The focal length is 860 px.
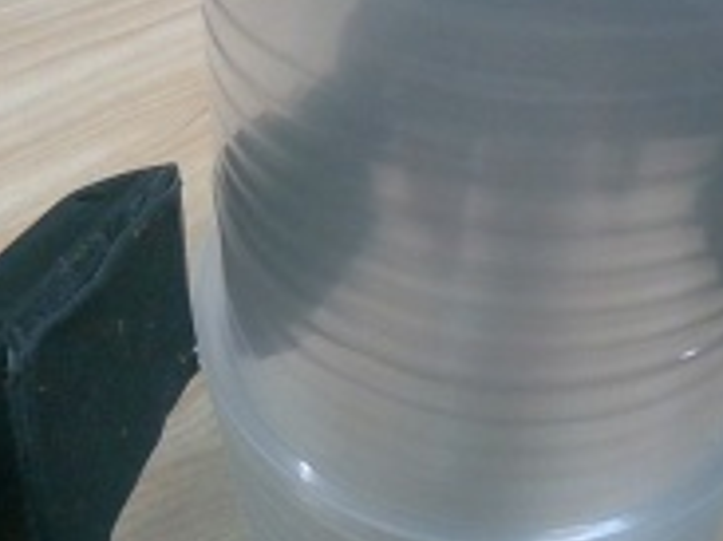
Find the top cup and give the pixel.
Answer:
(547, 17)

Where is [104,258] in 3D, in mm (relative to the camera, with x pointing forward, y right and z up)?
(83, -24, 1)

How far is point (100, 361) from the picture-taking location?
3.19 inches

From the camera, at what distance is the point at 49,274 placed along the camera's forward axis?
78 millimetres

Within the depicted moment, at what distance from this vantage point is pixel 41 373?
0.233 ft

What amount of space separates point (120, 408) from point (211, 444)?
0.360 ft

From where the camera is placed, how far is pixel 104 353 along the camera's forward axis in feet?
0.267

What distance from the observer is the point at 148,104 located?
0.274m

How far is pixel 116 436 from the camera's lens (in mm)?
85

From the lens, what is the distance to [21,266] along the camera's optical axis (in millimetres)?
80

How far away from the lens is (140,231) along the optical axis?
0.088 metres

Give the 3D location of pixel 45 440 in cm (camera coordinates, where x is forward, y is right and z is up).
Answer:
(7.2, -2.5, -1.3)
